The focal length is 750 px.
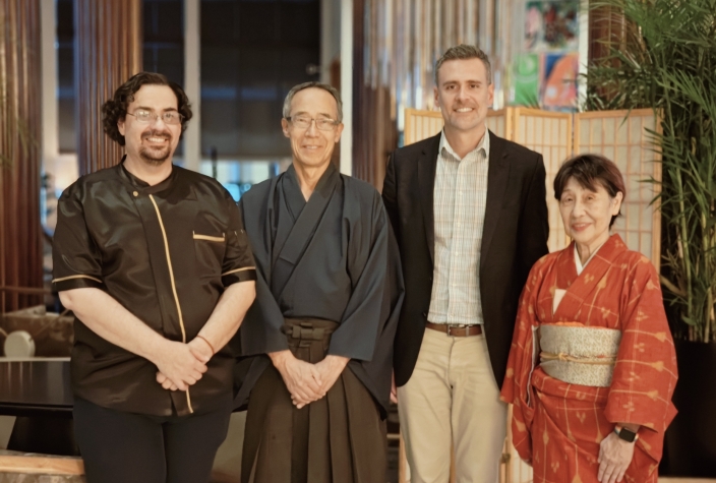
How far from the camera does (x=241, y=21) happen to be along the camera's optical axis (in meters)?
10.8

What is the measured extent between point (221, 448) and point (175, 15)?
8.81m

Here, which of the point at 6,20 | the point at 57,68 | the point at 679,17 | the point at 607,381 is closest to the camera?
the point at 607,381

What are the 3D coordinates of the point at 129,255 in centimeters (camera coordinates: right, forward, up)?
(-48, 158, -3)

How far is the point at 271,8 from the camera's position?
10844 millimetres

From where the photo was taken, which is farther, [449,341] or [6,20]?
[6,20]

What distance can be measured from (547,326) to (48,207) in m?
8.45

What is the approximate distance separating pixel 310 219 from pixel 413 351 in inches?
19.1

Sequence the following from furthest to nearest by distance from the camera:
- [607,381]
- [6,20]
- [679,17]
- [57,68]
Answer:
1. [57,68]
2. [6,20]
3. [679,17]
4. [607,381]

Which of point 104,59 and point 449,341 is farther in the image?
point 104,59

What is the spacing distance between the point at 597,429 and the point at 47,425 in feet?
6.68

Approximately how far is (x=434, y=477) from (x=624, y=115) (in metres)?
1.74

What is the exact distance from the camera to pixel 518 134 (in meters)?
3.08

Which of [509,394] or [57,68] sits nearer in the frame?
[509,394]

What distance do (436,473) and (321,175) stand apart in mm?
902

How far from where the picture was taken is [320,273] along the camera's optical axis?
6.08 feet

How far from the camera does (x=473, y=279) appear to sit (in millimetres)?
2039

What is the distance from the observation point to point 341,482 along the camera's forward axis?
1853mm

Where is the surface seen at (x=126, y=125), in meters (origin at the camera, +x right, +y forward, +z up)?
(-0.51, 1.66, 0.26)

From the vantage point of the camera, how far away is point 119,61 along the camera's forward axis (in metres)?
5.89

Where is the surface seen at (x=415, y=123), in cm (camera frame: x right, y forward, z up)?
(24, 308, 48)

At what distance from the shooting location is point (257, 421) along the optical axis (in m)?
1.86

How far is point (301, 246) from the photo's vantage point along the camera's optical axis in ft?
6.08
